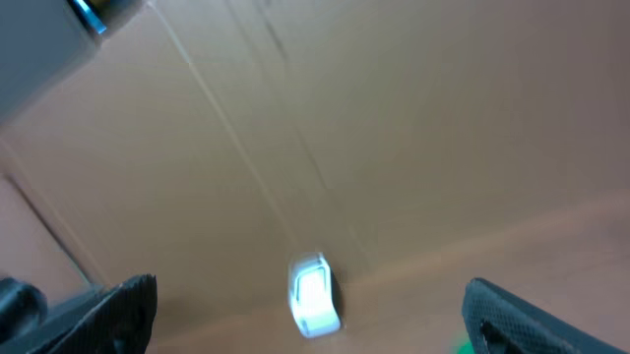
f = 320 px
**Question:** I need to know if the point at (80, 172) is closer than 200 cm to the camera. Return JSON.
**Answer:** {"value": true}

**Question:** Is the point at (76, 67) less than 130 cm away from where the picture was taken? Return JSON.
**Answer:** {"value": true}

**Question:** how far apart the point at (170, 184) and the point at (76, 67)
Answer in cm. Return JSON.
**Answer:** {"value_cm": 35.0}

